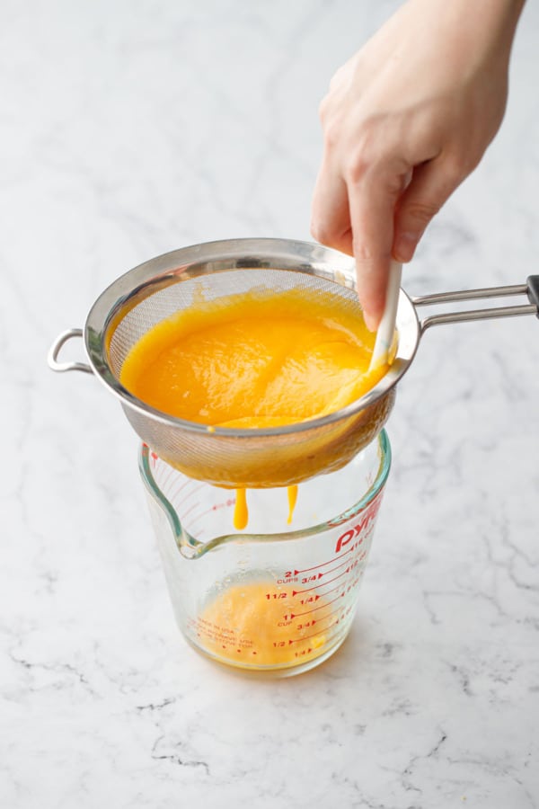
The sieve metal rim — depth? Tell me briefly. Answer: Close to 74.3 cm.
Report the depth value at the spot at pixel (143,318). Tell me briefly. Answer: 72.4 cm, roughly.
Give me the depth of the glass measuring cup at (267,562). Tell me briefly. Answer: Estimated at 73.8 cm.
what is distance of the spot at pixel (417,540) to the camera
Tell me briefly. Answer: Around 79.6 cm.
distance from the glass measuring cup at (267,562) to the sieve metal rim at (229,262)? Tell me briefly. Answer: About 15.1 cm.
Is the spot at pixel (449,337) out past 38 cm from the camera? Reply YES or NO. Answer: YES
